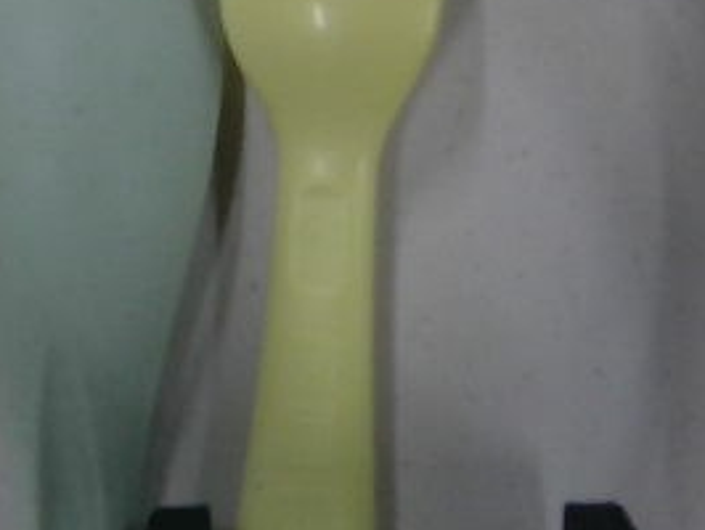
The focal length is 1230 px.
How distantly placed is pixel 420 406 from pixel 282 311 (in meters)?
0.025

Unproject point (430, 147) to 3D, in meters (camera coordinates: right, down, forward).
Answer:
(0.010, -0.015, 0.160)

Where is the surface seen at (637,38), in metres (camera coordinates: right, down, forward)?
(0.036, -0.028, 0.154)

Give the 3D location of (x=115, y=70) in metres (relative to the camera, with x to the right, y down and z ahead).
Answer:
(-0.028, -0.023, 0.143)

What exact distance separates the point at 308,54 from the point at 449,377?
47 mm

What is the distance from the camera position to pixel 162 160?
0.147m

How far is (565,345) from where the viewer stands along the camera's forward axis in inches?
6.45

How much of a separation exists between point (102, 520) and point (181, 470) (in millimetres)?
12

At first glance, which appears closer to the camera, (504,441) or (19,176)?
(19,176)

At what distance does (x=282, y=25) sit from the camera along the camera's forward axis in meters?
0.146

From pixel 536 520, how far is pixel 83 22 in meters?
0.086

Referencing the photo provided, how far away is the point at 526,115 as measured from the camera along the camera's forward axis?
159mm

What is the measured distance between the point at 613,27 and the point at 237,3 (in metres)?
0.047

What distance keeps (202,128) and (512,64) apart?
0.041 metres

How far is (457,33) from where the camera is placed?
15.7 cm

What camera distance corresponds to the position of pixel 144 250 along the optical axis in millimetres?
151

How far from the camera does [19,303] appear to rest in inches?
5.99

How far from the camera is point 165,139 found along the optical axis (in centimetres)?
14.6

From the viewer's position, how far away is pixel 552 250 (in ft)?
0.532
